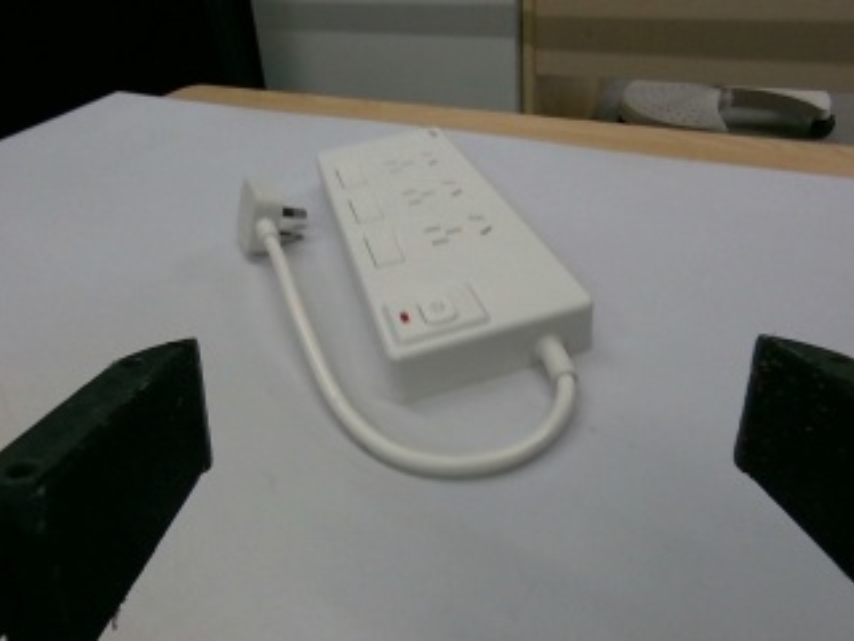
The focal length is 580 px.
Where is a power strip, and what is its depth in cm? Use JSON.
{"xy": [471, 289], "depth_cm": 24.5}
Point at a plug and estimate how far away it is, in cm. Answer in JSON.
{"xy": [262, 206], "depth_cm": 31.4}
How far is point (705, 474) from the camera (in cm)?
19.3
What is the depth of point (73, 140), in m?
0.55
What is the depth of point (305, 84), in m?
1.85
